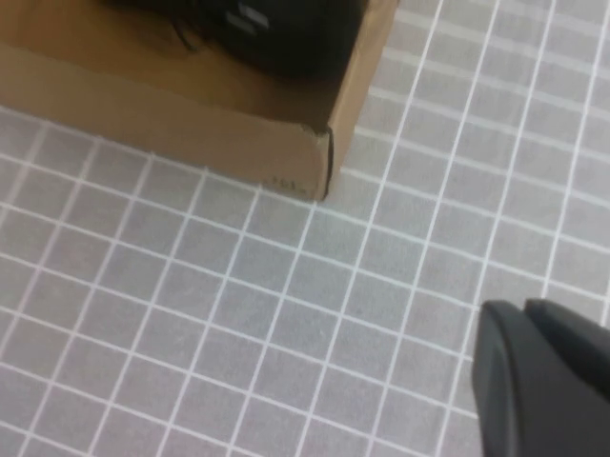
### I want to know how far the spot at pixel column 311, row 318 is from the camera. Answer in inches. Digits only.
17.6

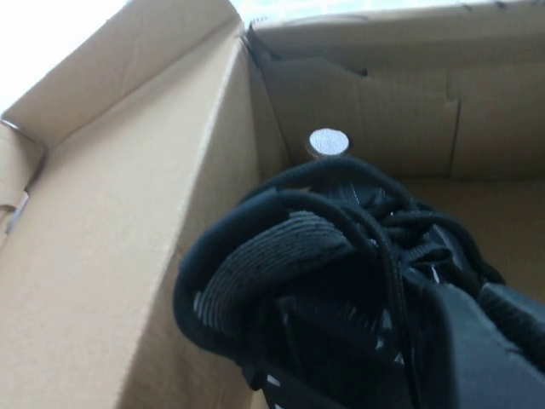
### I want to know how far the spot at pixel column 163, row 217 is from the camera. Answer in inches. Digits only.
8.0

